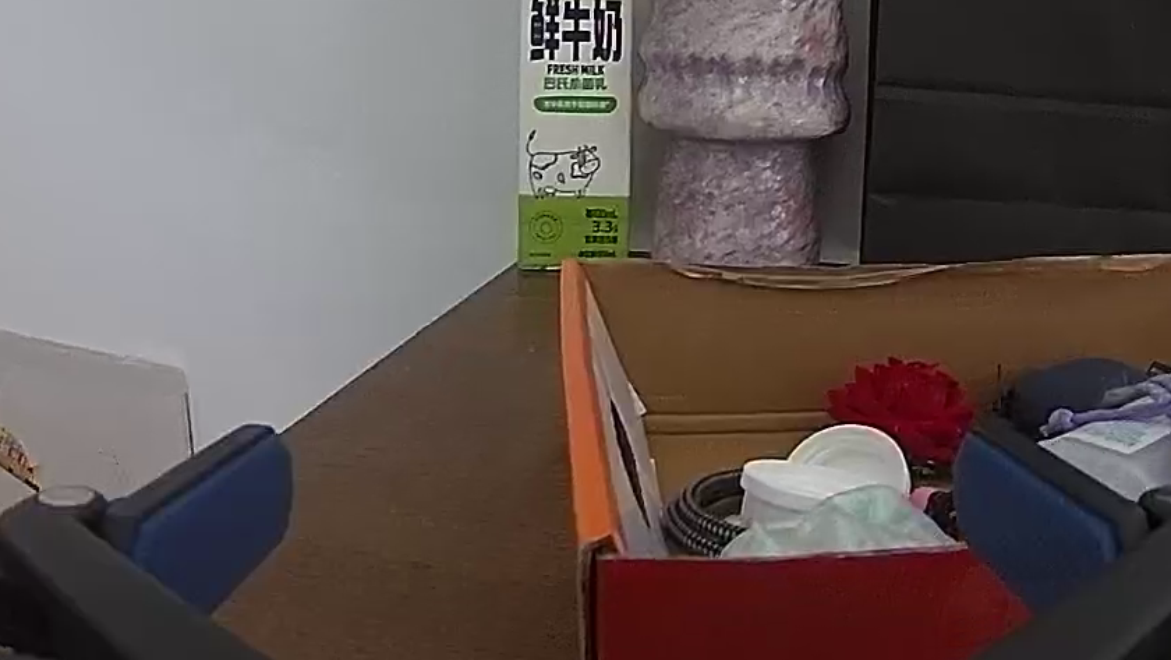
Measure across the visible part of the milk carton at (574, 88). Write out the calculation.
True size: about 7.1 cm
Edges: (518, 88), (630, 89)
Size in pixels = sqrt((630 - 518)^2 + (89 - 88)^2) = 112 px
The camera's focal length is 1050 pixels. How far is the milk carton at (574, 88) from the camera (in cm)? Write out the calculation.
Distance from the camera = focal length * true size / size in pixels = 1050 * 7.1 / 112 = 66.6 cm
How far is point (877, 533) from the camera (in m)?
0.22
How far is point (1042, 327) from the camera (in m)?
0.41
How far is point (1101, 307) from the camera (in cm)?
41.0
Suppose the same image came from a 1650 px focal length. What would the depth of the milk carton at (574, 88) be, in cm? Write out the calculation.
Distance from the camera = focal length * true size / size in pixels = 1650 * 7.1 / 112 = 104.6 cm
